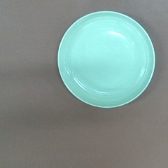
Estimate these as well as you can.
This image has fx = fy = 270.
The estimated width of the green plate at (106, 59) is 19.9cm.
Looking through the camera, the green plate at (106, 59) is about 57.1cm away.
